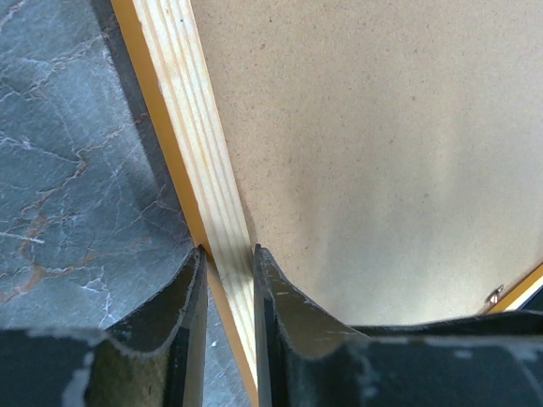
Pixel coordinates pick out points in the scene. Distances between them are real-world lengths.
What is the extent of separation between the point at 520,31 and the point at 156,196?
0.648 feet

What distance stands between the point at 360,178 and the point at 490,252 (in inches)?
6.81

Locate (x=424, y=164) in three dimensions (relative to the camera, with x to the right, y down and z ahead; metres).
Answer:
(0.075, -0.019, 0.207)

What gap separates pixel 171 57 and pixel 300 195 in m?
0.078

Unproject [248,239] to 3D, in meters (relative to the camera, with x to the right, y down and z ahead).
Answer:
(-0.009, 0.013, 0.144)

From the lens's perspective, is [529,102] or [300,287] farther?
[529,102]

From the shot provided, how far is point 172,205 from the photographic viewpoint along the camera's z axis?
141 millimetres

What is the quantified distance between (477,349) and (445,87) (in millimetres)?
182

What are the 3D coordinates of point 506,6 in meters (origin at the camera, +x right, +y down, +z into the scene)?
(0.107, -0.091, 0.196)

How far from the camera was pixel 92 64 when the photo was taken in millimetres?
109

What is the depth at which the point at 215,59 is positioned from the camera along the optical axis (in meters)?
0.120

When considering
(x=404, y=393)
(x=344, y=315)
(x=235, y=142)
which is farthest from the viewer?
(x=344, y=315)

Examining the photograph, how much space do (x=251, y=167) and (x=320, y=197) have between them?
40 mm

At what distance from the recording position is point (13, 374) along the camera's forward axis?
0.030m

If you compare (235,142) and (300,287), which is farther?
(300,287)

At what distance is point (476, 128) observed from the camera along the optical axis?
223 mm

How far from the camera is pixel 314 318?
82mm

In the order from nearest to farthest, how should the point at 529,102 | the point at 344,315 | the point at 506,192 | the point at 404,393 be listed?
the point at 404,393 < the point at 344,315 < the point at 529,102 < the point at 506,192

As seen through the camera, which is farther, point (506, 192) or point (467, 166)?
point (506, 192)

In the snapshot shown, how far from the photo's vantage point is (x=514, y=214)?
30.1 cm

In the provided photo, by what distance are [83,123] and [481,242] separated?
0.266 metres

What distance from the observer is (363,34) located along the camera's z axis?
0.150 meters

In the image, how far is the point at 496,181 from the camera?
10.37 inches
